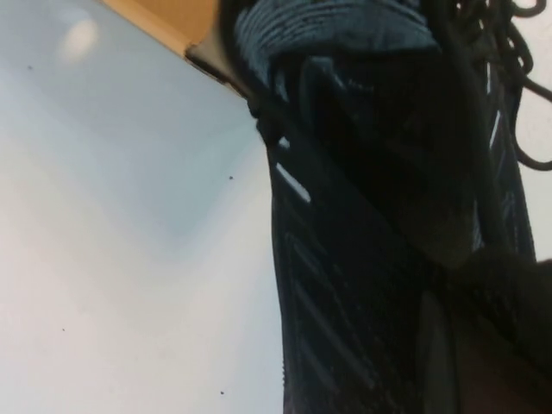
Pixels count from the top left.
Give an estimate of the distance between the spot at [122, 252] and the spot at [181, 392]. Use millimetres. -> 130 mm
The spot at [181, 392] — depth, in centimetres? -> 43.7 cm
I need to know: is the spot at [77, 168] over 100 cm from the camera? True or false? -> False
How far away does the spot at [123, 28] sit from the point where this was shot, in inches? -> 17.9 in
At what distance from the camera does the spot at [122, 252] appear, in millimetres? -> 456 mm
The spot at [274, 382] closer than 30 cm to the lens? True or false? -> False
